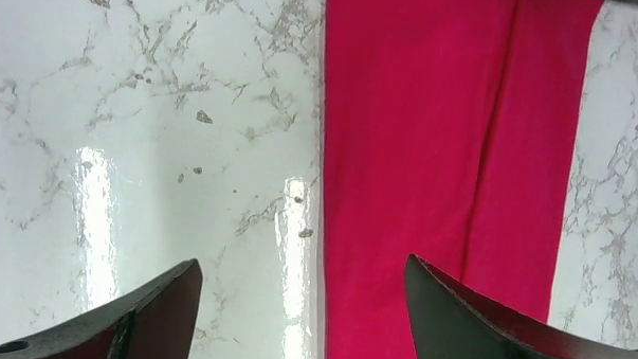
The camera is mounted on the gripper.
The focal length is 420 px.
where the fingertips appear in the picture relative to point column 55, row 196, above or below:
below
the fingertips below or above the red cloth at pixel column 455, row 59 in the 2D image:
below
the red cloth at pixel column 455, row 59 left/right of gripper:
right
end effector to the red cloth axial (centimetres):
20.4
